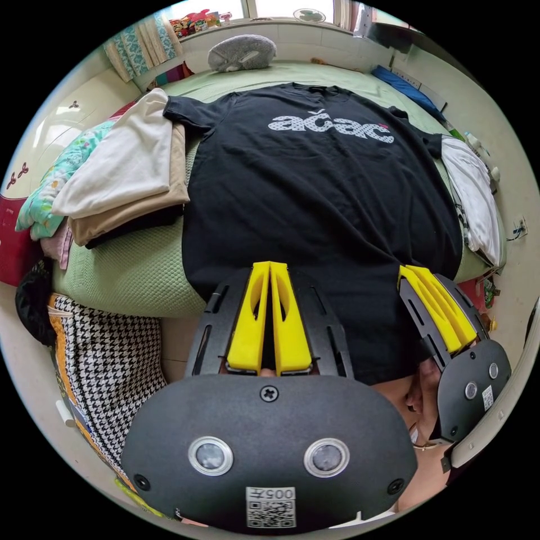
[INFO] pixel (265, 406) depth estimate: 4.3 centimeters
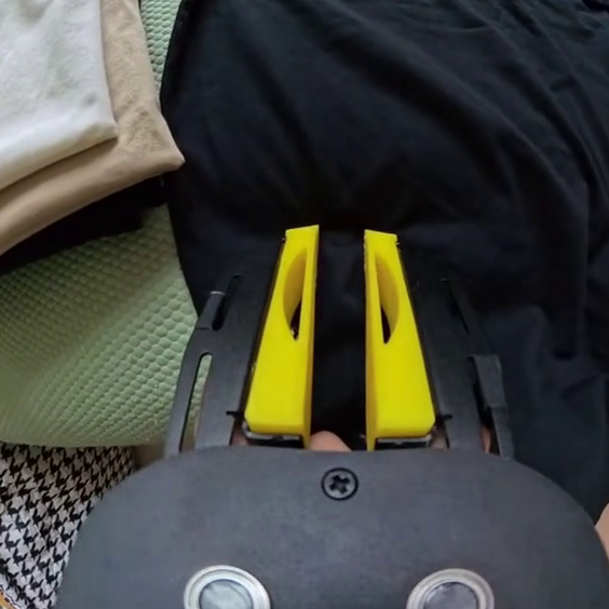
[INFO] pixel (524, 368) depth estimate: 16.0 centimeters
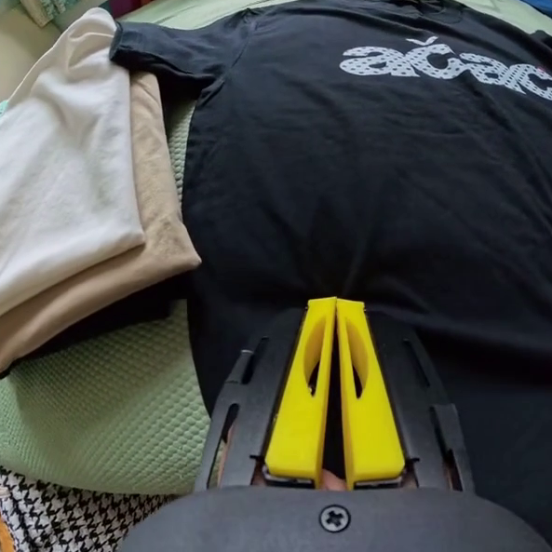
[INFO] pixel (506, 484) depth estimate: 9.0 centimeters
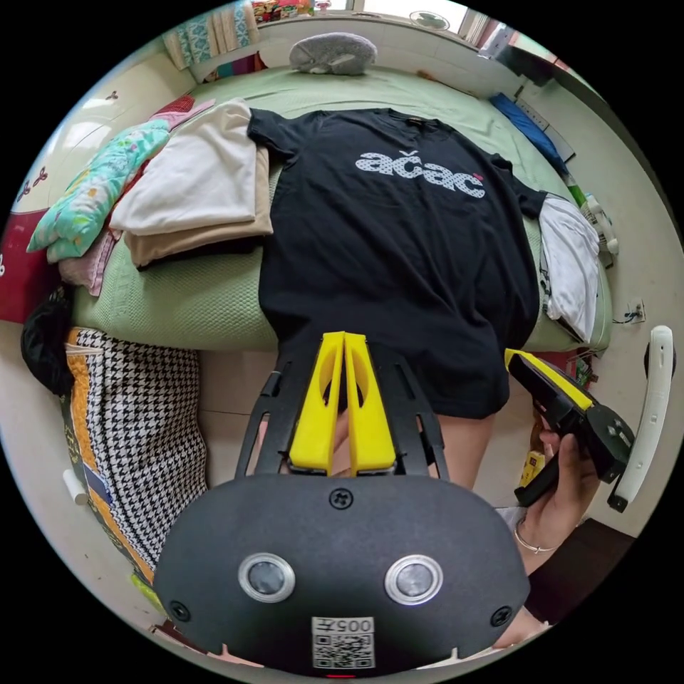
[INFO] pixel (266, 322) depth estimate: 33.1 centimeters
